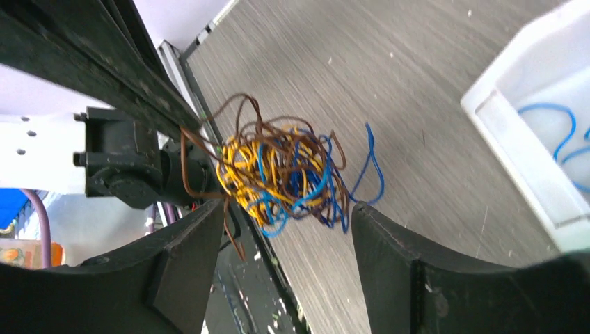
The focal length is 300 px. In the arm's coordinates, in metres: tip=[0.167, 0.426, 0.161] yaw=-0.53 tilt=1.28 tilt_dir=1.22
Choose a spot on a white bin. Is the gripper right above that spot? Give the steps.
White bin: at (527, 97)
Where the gripper would land: (373, 239)
Offset right in the image ≈ 0.133 m
Offset up in the image ≈ 0.096 m
Image right, in the arm's axes = (cos(yaw), sin(yaw)) = (cos(-0.53), sin(-0.53)) = (0.863, -0.506)
Image up, in the arm's axes = (-sin(yaw), cos(yaw)) = (0.506, 0.863)
Move = offset right * image right + offset up * image up = 0.133 * (0.863, -0.506) + 0.096 * (0.506, 0.863) = (0.163, 0.016) m
Target = tip + move = (0.167, 0.426) + (0.163, 0.016) = (0.330, 0.442) m
Distance to move = sqrt(0.163^2 + 0.016^2) = 0.164 m
Lined up (within 0.02 m)? 0.164 >= 0.02, so no
